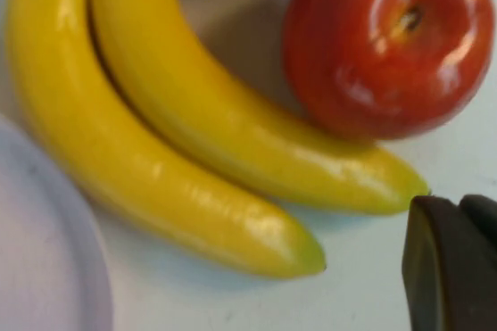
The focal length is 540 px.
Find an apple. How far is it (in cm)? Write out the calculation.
Location: (390, 20)
Endpoints: (284, 31), (493, 31)
Size in the image = 493 − 284 = 209 px
Real size ≈ 7.6 cm
Distance = focal length × real size / size in the image = 540 × 7.6 / 209 = 19.6 cm
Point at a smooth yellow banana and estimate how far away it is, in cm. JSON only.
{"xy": [211, 116], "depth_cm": 21.4}
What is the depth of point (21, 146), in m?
0.238
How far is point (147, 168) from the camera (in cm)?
21.7
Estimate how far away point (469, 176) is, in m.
0.267
